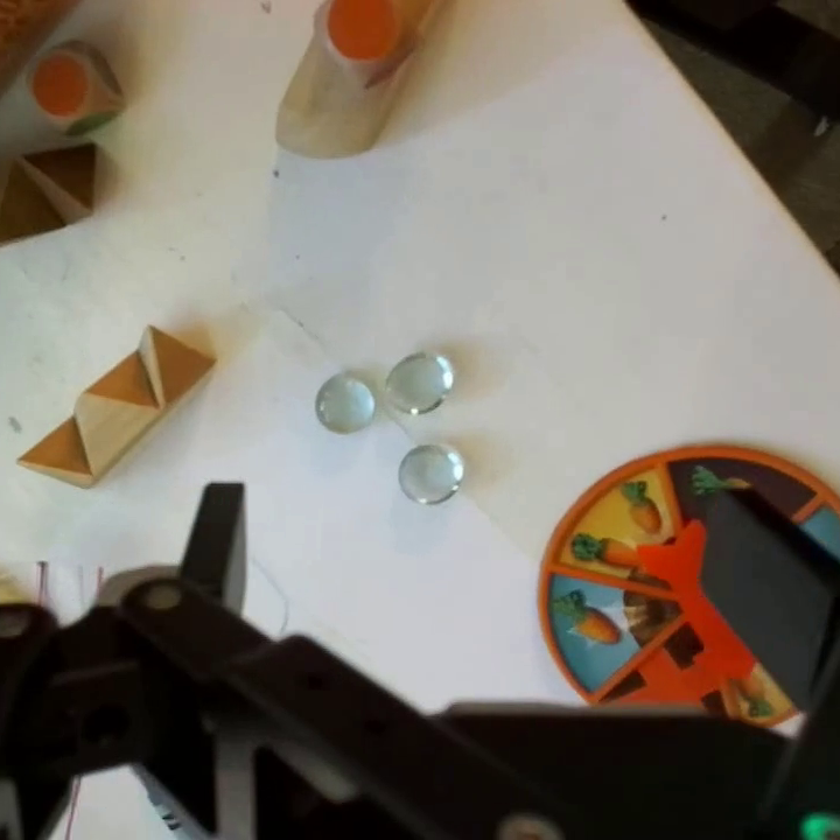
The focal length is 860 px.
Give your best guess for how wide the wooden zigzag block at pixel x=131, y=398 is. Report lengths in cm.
2.1 cm.
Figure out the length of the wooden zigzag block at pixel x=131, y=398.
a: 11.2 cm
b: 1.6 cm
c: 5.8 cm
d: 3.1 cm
c
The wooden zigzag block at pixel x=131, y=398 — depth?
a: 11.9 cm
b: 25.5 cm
b
